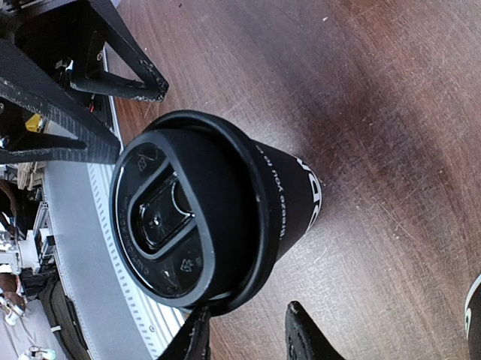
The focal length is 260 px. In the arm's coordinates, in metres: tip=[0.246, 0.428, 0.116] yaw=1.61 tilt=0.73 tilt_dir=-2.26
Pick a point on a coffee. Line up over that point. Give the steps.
Coffee: pixel (219, 217)
Spot straight below the gripper: (325, 255)
Error right in the image ≈ 0.004 m
Error up in the image ≈ 0.042 m
Image right, in the arm's axes = (cos(yaw), sin(yaw)) = (cos(1.61), sin(1.61)) = (-0.039, 0.999)
Image up, in the arm's axes = (-sin(yaw), cos(yaw)) = (-0.999, -0.039)
Move = error right × image right + error up × image up = 0.004 × (-0.039, 0.999) + 0.042 × (-0.999, -0.039) = (-0.042, 0.002) m
Target = tip + move = (0.246, 0.428) + (-0.042, 0.002) = (0.204, 0.430) m
Distance to move = √((-0.042)² + 0.002²) = 0.042 m
Lined up already (within 0.02 m)? 0.042 ≥ 0.02, so no
